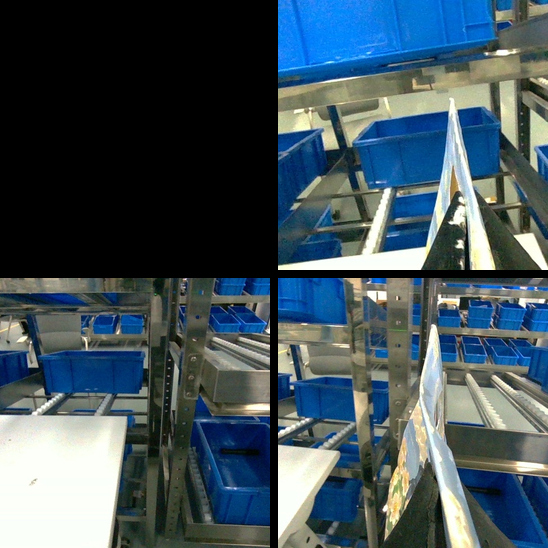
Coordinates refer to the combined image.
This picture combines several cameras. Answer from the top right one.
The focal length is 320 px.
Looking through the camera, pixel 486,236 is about 7 centimetres away.
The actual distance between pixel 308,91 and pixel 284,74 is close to 4 centimetres.
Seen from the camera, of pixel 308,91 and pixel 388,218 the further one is pixel 388,218.
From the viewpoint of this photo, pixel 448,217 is 8 centimetres away.
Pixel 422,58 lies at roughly 46 centimetres from the camera.
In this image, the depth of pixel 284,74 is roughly 45 centimetres.
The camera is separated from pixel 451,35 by 43 centimetres.
